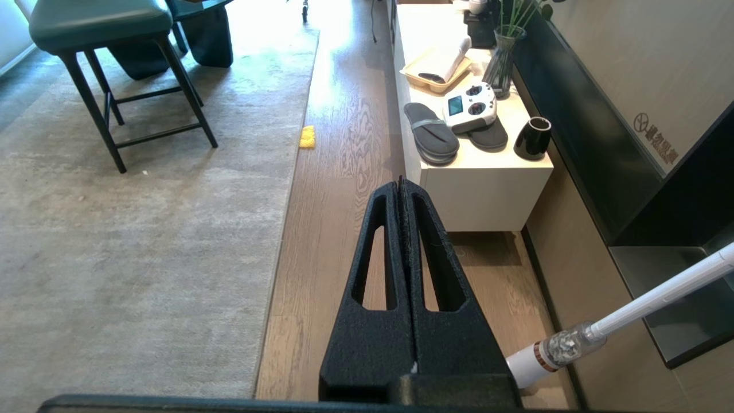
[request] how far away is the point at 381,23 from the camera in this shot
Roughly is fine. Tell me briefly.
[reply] That's 259 centimeters.
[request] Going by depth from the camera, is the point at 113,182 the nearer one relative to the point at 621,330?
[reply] Nope
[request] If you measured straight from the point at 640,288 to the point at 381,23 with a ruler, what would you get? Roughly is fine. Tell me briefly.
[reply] It comes to 236 centimeters.
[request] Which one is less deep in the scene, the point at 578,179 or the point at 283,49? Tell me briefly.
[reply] The point at 578,179 is closest.
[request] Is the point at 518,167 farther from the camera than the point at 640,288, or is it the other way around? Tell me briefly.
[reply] The point at 518,167 is more distant.
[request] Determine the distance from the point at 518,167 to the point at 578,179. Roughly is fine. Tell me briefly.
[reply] I get 18 centimeters.
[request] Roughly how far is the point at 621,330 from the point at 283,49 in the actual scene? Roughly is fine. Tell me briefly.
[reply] Straight line: 224 centimeters.
